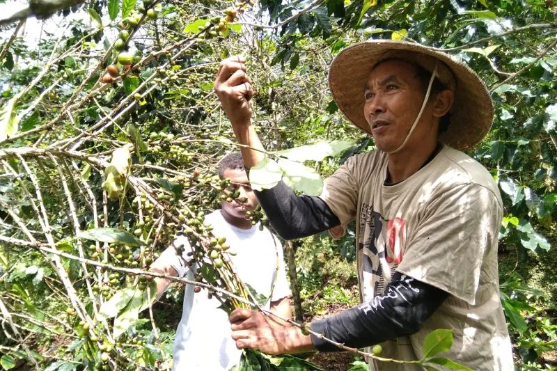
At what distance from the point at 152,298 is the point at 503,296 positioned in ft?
6.47

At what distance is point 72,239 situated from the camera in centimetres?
125

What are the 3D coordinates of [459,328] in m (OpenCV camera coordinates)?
(0.49, 0.39, 1.16)

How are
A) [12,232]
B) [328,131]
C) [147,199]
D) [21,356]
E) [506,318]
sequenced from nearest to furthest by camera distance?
1. [147,199]
2. [21,356]
3. [12,232]
4. [506,318]
5. [328,131]

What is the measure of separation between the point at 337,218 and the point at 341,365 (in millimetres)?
3612

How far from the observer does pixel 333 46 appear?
9.07 feet

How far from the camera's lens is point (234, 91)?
119cm

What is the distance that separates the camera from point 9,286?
167 centimetres

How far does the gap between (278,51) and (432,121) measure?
227 cm

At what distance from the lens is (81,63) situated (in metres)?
3.06

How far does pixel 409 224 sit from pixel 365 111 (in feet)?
1.34

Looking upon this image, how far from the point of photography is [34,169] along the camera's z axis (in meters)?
2.54

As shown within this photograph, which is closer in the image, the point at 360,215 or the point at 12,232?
the point at 360,215

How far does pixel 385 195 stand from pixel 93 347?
36.2 inches

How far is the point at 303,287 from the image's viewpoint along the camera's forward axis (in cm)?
641

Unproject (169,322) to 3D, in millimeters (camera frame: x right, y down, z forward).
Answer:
(-1405, 1769, 5484)

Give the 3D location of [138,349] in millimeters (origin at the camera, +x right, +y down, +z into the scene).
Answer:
(-568, 669, 1730)

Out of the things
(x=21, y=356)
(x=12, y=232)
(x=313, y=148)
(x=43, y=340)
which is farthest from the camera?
(x=43, y=340)

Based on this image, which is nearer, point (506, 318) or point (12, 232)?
point (12, 232)

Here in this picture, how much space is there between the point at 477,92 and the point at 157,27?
3019 mm

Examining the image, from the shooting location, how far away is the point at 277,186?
1.34 m

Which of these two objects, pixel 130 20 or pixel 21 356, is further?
pixel 21 356

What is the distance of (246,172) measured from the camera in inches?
53.1
